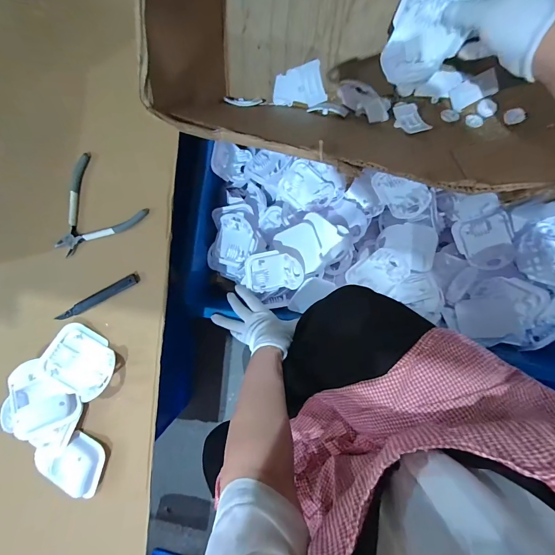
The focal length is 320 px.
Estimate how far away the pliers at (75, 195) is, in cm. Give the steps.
Edges: (87, 152), (66, 257)
Actual size across the line of sight ≈ 15.9 cm
Apparent size = √((87 - 66)² + (257 - 152)²) = 107 px
Depth = focal length × actual size / apparent size = 320 × 15.9 / 107 = 47.6 cm
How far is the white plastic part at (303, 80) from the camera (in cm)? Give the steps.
Edges: (272, 96), (327, 96)
Actual size across the line of sight ≈ 9.3 cm
Apparent size = 327 - 272 = 55 px
Depth = focal length × actual size / apparent size = 320 × 9.3 / 55 = 54.1 cm
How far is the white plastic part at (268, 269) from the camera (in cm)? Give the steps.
Edges: (240, 282), (305, 274)
Actual size across the line of sight ≈ 12.4 cm
Apparent size = √((305 - 240)² + (282 - 274)²) = 65 px
Depth = focal length × actual size / apparent size = 320 × 12.4 / 65 = 61.0 cm
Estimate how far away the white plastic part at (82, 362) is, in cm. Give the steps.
Edges: (54, 338), (109, 381)
Actual size across the line of sight ≈ 10.4 cm
Apparent size = √((109 - 54)² + (381 - 338)²) = 70 px
Depth = focal length × actual size / apparent size = 320 × 10.4 / 70 = 47.5 cm
